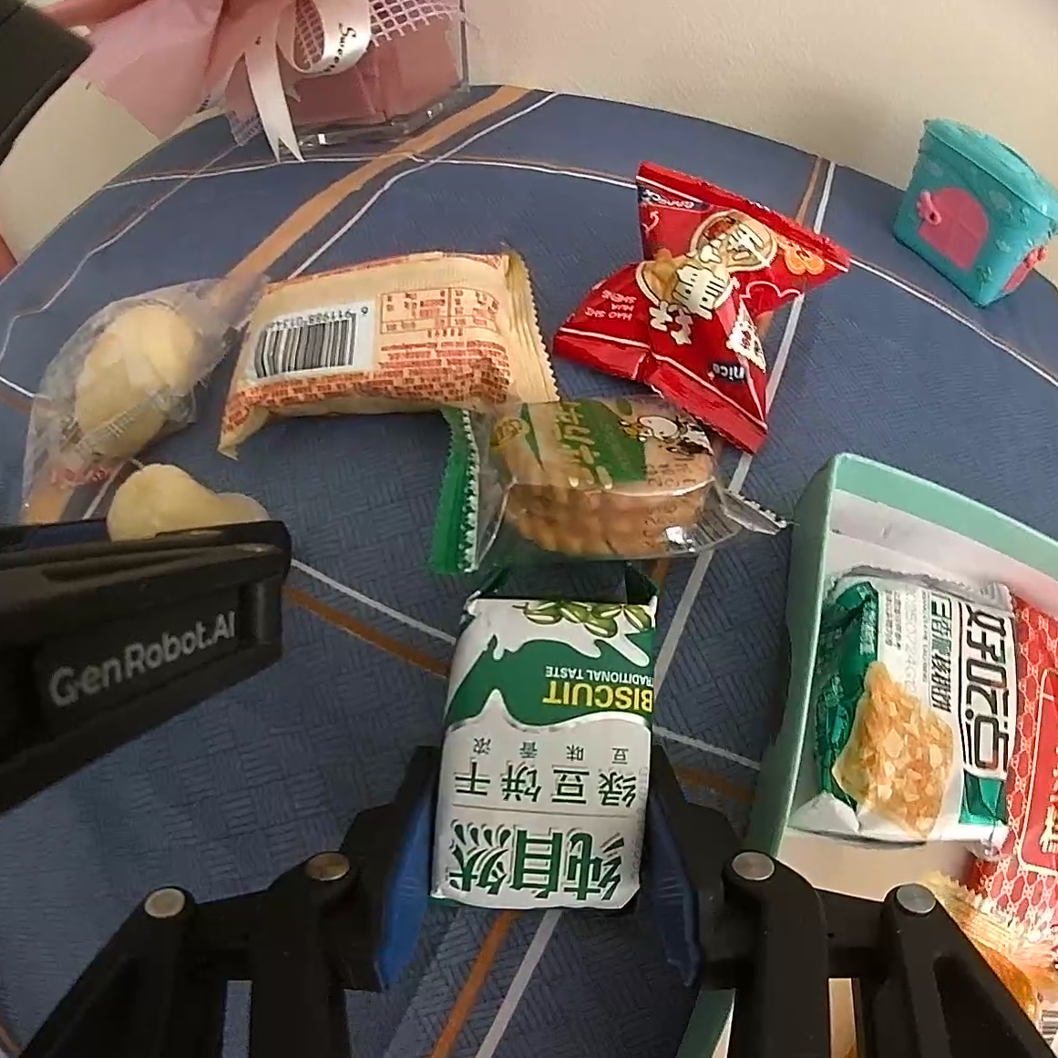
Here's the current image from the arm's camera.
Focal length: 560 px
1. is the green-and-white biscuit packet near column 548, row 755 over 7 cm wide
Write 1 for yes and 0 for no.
0
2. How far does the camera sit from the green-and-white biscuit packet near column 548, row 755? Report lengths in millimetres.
The depth is 100 mm.
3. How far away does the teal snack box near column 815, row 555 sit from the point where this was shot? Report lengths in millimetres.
The camera is 111 mm from the teal snack box near column 815, row 555.
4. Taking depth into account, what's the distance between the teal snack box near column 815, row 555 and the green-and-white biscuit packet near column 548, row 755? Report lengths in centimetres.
My estimate is 7.1 cm.
